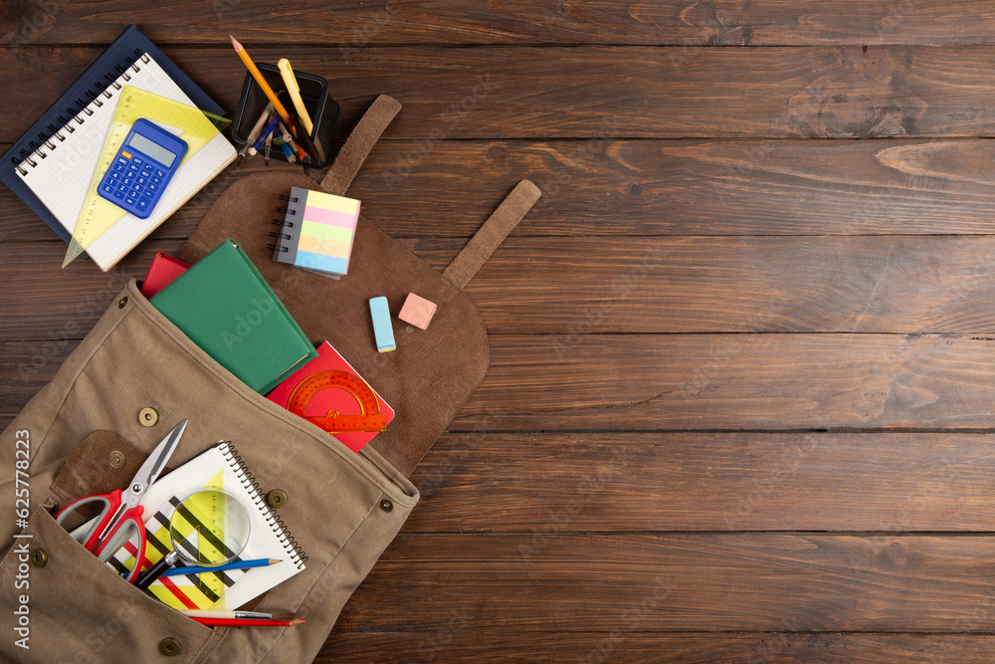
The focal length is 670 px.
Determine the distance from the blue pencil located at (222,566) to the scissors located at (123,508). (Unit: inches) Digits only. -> 4.1
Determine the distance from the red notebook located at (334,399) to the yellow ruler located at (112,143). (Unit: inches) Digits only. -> 14.5
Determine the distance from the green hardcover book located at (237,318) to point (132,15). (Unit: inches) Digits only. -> 15.8
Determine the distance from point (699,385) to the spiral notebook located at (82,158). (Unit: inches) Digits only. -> 28.9
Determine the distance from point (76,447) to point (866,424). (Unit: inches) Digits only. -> 33.4
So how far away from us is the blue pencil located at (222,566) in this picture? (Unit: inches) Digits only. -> 24.7
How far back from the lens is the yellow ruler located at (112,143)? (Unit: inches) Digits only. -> 28.7
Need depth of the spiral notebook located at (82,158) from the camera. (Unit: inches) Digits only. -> 28.6
